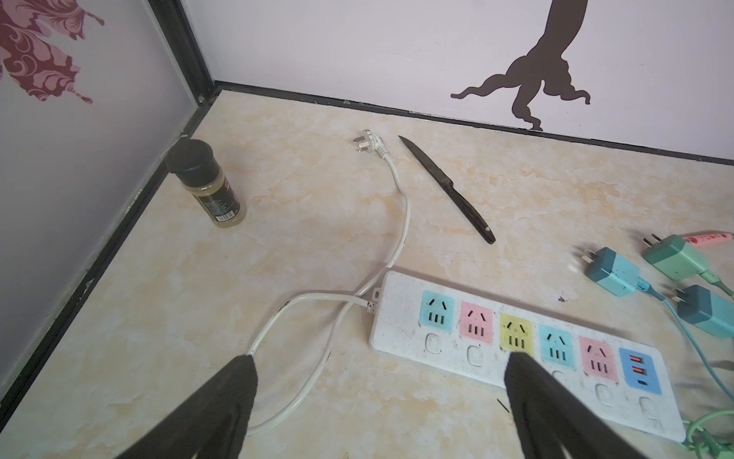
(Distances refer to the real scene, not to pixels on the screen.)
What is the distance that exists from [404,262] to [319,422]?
6.98 inches

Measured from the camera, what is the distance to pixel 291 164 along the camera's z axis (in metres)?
0.407

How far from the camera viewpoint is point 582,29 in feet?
1.283

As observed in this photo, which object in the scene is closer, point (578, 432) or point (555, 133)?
point (578, 432)

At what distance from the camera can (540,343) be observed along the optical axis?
0.279 meters

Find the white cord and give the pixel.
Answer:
[321,295]

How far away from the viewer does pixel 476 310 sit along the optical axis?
291mm

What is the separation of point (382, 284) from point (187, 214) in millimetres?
261

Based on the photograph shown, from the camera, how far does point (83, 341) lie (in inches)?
11.04

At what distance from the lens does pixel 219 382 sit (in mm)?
82

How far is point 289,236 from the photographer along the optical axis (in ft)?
1.149

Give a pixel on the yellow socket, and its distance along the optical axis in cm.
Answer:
(516, 335), 28.1 cm

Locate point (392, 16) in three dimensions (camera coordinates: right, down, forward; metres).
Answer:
(0.039, -0.301, 0.399)

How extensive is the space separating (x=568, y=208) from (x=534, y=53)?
240 mm

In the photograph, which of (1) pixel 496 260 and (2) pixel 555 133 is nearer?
(1) pixel 496 260

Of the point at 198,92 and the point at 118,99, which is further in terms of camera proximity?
the point at 198,92

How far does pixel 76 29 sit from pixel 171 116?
157 mm

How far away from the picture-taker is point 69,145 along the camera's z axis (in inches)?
12.95

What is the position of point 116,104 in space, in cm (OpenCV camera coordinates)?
(-33.6, -15.8, 37.4)
